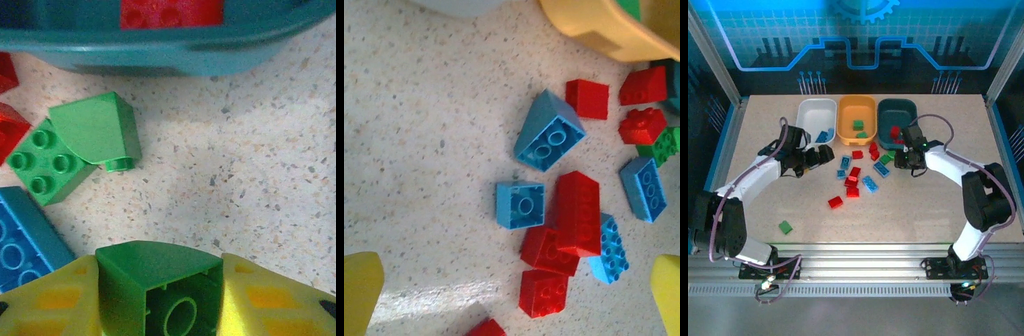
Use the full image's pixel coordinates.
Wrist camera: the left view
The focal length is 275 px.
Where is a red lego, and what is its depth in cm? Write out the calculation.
Location: (170, 12)
Edges: (120, 14), (223, 14)
Span in the image = 223 - 120 = 103 px
Real span ≈ 4.8 cm
Depth = focal length * real span / span in the image = 275 * 4.8 / 103 = 12.8 cm
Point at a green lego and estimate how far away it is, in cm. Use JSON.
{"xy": [143, 274], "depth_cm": 7.4}
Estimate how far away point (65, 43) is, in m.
0.08
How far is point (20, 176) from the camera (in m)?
0.14
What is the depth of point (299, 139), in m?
0.13
